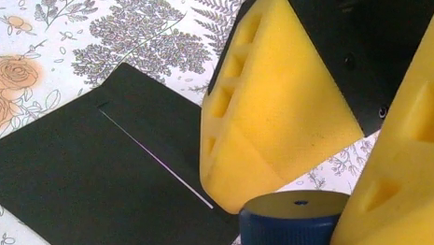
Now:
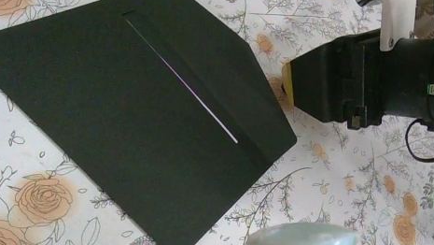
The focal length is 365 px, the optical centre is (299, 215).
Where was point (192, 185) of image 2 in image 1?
out of view
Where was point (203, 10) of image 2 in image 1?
[168, 91]
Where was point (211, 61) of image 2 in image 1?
[183, 134]
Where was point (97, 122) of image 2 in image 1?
[79, 212]
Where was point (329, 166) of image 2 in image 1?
hidden
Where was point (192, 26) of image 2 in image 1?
[163, 105]
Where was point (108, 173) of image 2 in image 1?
out of view
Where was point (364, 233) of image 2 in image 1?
out of view
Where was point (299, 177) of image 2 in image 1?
hidden
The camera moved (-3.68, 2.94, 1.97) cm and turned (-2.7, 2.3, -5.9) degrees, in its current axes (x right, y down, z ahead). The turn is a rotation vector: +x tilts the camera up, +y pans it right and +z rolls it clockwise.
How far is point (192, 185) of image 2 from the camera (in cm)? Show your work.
Same point in image 1: out of view, so can't triangulate
Estimated depth: about 26.7 cm
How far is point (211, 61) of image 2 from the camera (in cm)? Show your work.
Same point in image 1: (183, 134)
Lens distortion: small
Without the rotation = (183, 134) rotated by (2.7, -2.3, 5.9) degrees = (175, 102)
Parallax in y = 102 - 61 = 41 px
Pixels from centre = 102 - 215 = -113 px
Depth = (focal length * move down - pixels from centre * move ahead) / parallax = (365 * 2.94 - (-113) * 1.97) / 41 = (1073.1 - (-222.61)) / 41 = 1295.71 / 41 = 31.6 cm
